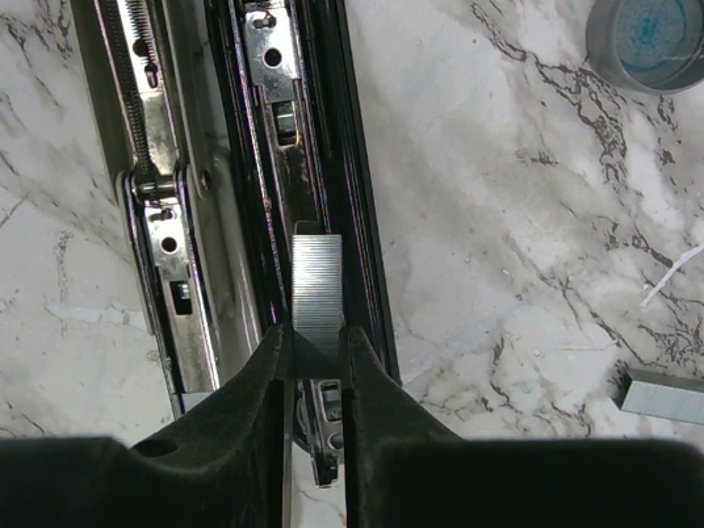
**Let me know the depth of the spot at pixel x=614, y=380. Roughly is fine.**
About 19 cm.

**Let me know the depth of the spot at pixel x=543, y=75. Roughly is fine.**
About 16 cm.

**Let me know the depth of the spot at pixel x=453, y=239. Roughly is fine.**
About 18 cm.

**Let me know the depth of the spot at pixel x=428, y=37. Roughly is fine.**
About 16 cm.

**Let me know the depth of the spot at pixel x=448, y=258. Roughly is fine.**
About 18 cm.

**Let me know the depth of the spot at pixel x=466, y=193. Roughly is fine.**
About 17 cm.

